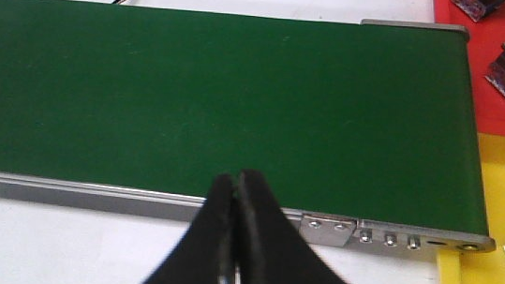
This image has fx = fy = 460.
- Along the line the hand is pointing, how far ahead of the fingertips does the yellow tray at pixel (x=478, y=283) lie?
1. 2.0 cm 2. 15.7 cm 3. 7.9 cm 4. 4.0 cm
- 2
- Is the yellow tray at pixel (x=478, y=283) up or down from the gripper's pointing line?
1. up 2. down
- 2
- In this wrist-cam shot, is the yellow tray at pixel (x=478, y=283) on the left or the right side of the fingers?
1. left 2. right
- 2
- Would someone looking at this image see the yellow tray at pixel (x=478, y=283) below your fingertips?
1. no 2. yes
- 2
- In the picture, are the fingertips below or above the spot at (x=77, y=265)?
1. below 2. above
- 2
